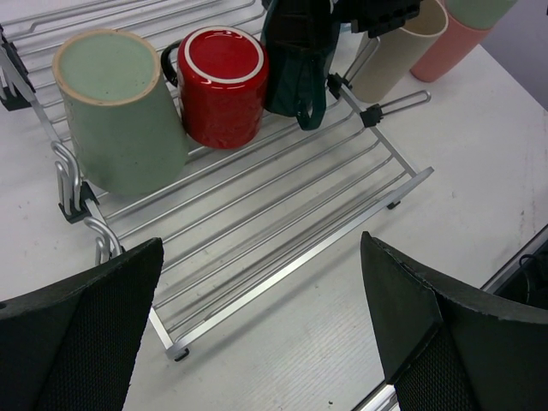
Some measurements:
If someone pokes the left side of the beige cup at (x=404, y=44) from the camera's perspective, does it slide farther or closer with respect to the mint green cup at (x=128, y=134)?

farther

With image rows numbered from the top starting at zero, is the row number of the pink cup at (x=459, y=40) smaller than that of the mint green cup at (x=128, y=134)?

yes

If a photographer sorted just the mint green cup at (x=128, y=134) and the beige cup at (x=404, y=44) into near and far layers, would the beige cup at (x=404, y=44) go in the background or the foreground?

the background

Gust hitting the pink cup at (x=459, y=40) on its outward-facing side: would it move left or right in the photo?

left

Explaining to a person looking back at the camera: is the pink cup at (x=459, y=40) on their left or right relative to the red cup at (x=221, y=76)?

left

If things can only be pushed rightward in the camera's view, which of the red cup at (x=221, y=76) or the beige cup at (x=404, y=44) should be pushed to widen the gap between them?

the beige cup

